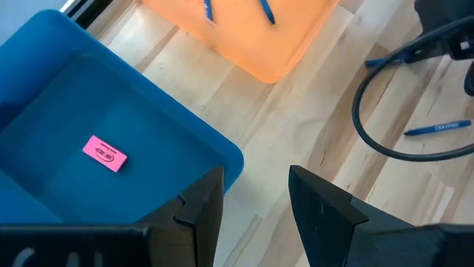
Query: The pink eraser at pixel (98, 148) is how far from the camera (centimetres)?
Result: 27.0 cm
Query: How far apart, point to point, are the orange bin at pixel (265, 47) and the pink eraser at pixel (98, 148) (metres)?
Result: 0.238 m
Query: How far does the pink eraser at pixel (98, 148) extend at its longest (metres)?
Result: 0.048 m
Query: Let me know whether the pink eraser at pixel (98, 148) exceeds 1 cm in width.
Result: yes
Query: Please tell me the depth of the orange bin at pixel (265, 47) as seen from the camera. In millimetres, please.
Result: 313 mm
